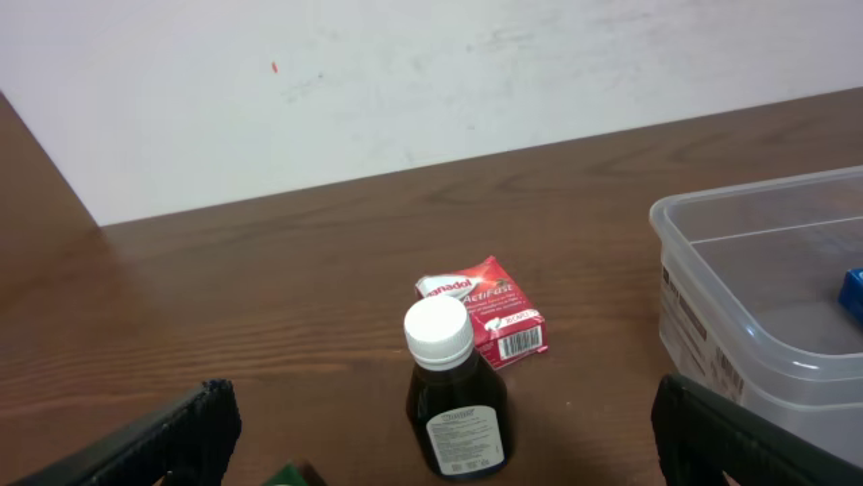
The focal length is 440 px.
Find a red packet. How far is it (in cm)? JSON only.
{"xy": [507, 321], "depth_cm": 29.4}
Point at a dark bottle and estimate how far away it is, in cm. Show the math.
Location: (456, 396)
Endpoints: (409, 393), (502, 381)
Size in pixels = sqrt((502 - 409)**2 + (393 - 381)**2) = 94 px
Real size ~ 4.8 cm
Depth = focal length * real size / size in pixels = 440 * 4.8 / 94 = 22.5 cm
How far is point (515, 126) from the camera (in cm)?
58.3
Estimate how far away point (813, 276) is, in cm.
28.5
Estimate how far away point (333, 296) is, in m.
0.41
